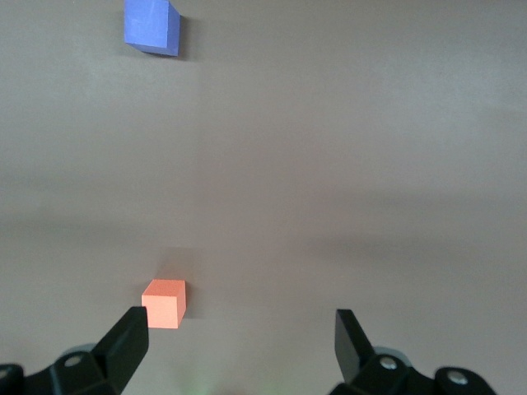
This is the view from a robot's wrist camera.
With a dark bar growing down from the image's top, would the orange block at column 163, row 299 stay uncovered longer than the blue block at column 151, row 20? Answer: yes
If the robot collected items in top-down order as shown in the photo, which of the blue block at column 151, row 20 or the orange block at column 163, row 299 would be collected earlier? Answer: the blue block
